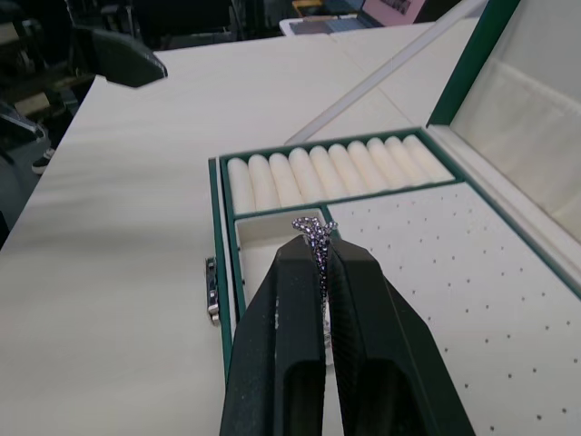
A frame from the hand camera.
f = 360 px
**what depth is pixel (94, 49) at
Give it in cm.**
Close to 19.9 centimetres.

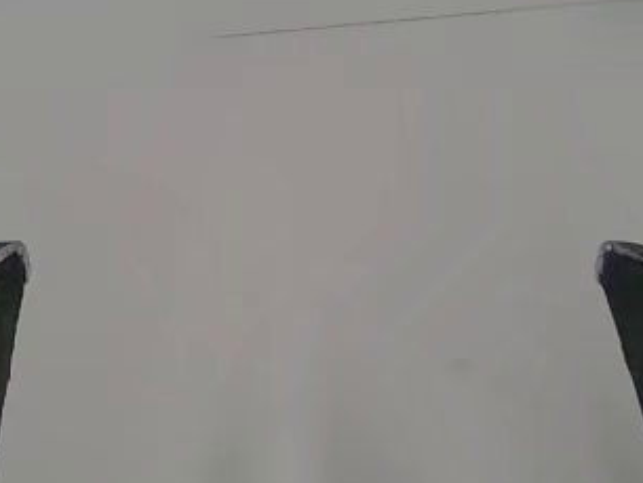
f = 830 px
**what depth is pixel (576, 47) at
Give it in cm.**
Close to 27.2 centimetres.

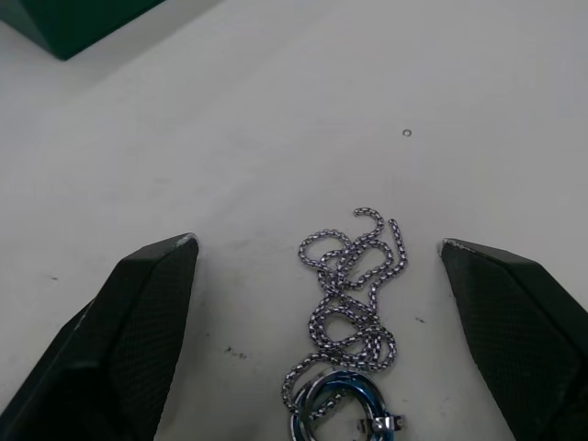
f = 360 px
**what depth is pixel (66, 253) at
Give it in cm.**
Close to 10.8 centimetres.

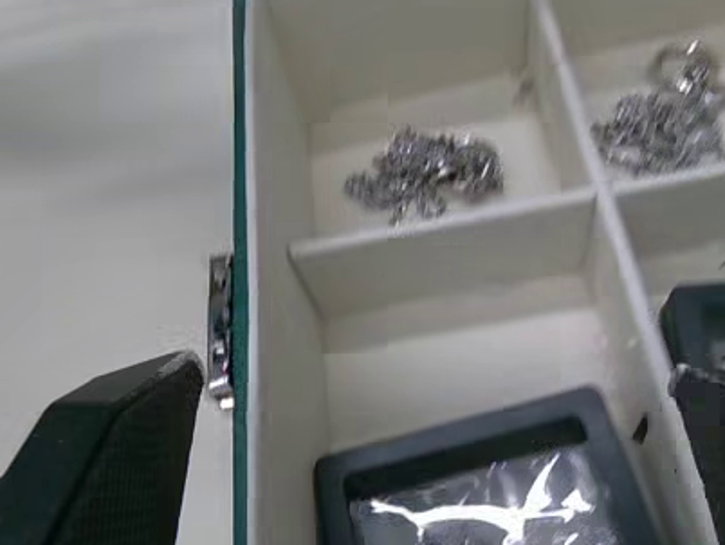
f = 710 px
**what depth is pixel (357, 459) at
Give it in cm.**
Close to 15.6 centimetres.

